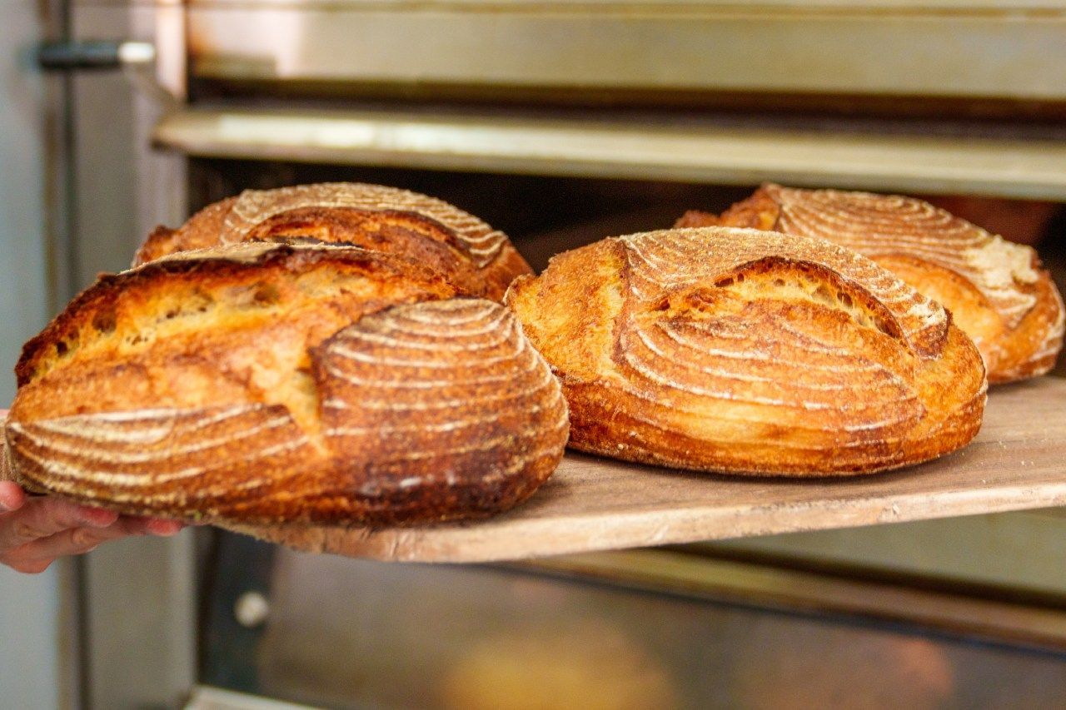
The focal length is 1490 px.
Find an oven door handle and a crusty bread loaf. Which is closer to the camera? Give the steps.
Oven door handle: at (94, 54), depth ≈ 115.1 cm
Crusty bread loaf: at (749, 355), depth ≈ 76.3 cm
Comparison: 76.3 < 115.1
Answer: crusty bread loaf
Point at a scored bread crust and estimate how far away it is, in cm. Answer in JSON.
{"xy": [284, 392], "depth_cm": 65.7}
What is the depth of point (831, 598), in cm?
108.0
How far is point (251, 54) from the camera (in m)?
1.19
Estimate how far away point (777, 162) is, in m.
1.08
